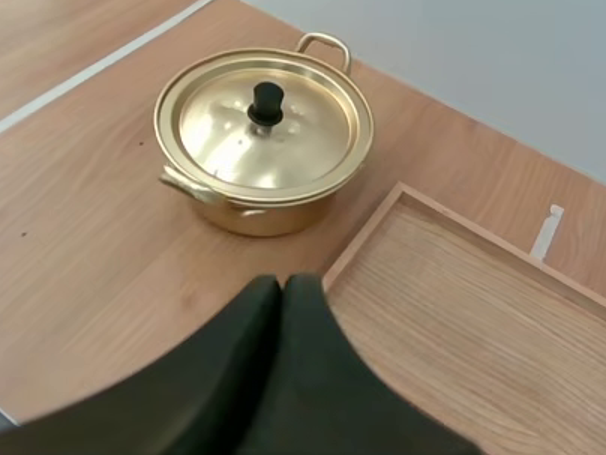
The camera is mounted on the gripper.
<question>I want to know how far the pot is from the camera.
1) 42.7 centimeters
2) 90.2 centimeters</question>
<answer>1</answer>
<question>Find the true width of the pot.
1) 24.8 centimeters
2) 38.0 centimeters
3) 16.1 centimeters
4) 58.2 centimeters</question>
<answer>3</answer>
<question>What is the distance between the camera and the wooden tray?
1) 43.0 centimeters
2) 22.6 centimeters
3) 81.9 centimeters
4) 11.9 centimeters</question>
<answer>1</answer>
